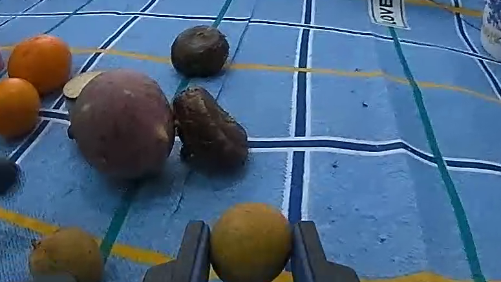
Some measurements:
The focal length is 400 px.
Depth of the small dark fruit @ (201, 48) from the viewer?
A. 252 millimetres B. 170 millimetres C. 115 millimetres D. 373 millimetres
A. 252 millimetres
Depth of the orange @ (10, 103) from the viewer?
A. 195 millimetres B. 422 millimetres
A. 195 millimetres
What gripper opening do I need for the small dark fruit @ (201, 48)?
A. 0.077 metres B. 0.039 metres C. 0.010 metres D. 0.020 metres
B. 0.039 metres
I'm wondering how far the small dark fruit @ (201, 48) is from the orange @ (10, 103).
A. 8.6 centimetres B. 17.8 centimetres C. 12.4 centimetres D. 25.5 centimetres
C. 12.4 centimetres
